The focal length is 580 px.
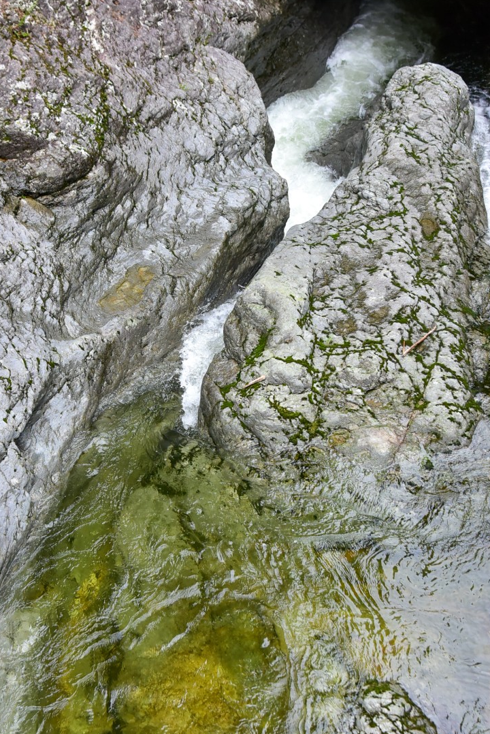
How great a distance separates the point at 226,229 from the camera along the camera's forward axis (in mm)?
5074

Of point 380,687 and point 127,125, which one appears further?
point 127,125

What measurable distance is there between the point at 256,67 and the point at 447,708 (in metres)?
6.75

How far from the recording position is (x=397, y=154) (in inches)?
209

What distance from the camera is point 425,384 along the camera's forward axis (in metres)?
4.02

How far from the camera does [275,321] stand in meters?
4.22

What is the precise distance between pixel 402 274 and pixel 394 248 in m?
0.28

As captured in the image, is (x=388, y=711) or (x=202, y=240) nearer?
(x=388, y=711)

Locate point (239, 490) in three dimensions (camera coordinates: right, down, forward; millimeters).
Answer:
(-36, 839, 3929)

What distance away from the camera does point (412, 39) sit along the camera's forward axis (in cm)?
871

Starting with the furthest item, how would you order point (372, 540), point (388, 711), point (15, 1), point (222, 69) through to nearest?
point (222, 69), point (15, 1), point (372, 540), point (388, 711)

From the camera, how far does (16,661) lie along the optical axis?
127 inches

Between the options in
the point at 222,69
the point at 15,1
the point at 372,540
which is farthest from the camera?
the point at 222,69

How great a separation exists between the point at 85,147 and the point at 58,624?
337 centimetres

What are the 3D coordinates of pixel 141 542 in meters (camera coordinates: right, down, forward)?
(-0.67, 1.14, 3.73)

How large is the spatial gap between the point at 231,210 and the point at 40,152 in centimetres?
167

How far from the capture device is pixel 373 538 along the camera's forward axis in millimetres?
3646

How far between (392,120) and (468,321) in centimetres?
237

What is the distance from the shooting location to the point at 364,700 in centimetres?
302

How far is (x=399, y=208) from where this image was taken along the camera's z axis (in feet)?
16.3

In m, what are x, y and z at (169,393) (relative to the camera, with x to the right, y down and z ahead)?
(-0.60, 0.21, 4.61)

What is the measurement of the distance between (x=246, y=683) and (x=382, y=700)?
0.73 metres

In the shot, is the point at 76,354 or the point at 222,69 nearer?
the point at 76,354
